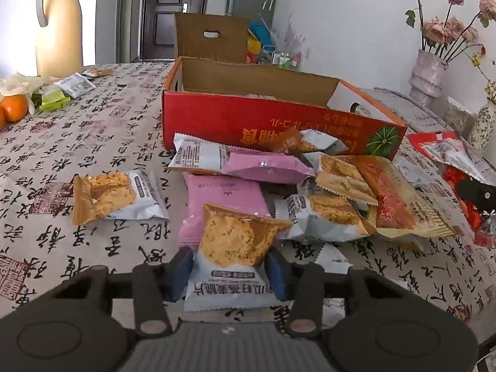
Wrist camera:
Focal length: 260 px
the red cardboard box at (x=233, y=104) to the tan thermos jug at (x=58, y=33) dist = 55 cm
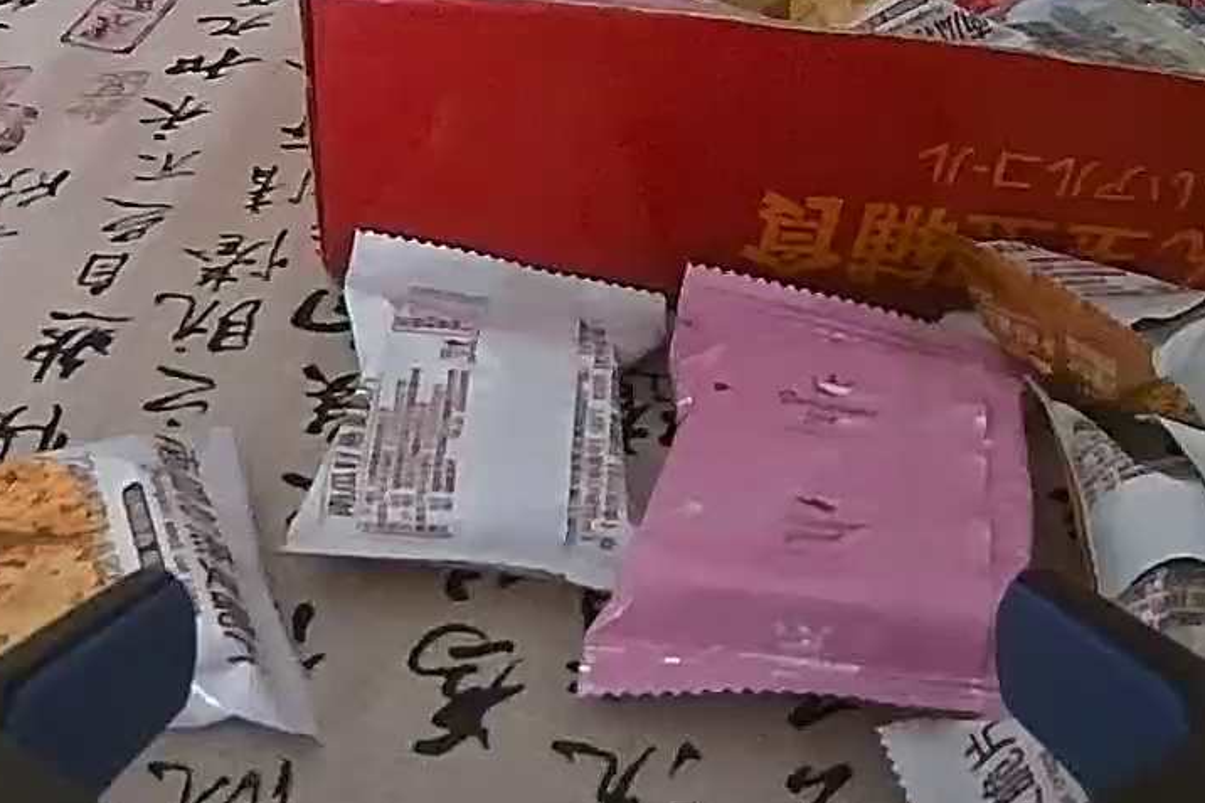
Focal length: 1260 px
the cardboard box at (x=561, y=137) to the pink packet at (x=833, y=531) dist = 9 cm
